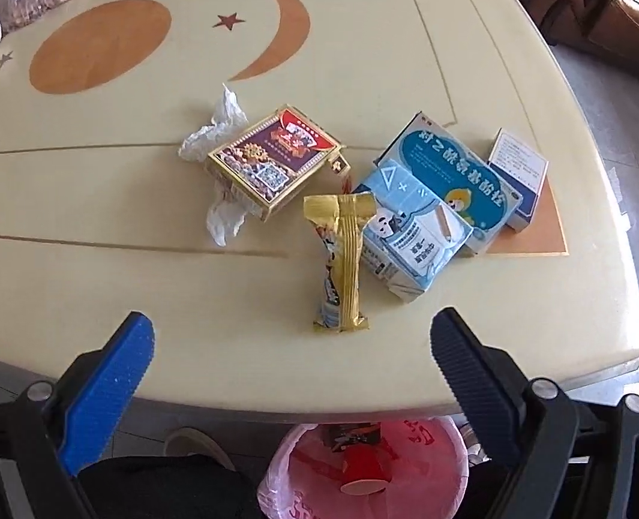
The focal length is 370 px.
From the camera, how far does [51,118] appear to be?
30.5 cm

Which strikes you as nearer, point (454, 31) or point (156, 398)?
point (156, 398)

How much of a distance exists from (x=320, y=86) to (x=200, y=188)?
0.158 metres

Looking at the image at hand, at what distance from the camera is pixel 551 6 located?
92.7 centimetres

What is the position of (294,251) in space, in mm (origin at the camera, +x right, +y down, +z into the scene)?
(-19, -6, 282)

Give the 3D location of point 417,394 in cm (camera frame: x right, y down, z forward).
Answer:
(7.3, 10.1, 25.5)

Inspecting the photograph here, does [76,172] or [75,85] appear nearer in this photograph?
[76,172]

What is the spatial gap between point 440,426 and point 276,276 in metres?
0.328

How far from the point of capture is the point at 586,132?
0.358m

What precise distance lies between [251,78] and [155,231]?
0.596 ft

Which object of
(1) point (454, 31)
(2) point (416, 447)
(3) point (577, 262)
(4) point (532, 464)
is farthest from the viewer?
(2) point (416, 447)

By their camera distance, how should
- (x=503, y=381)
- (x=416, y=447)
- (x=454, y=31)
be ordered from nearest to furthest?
(x=503, y=381), (x=454, y=31), (x=416, y=447)

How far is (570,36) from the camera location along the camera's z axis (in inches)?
40.50

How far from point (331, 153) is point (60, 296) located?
0.830ft

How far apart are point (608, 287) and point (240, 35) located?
0.488 m

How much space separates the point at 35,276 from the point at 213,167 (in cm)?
19.5

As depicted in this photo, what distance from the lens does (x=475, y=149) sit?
328 millimetres

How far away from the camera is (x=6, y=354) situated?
22.9 cm

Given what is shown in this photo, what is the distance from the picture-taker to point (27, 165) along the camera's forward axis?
0.285 metres

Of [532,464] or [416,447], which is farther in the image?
[416,447]

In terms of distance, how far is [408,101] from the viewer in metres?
0.341

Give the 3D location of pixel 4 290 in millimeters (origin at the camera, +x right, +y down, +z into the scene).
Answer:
(-284, 39, 245)

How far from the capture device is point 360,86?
0.341 m
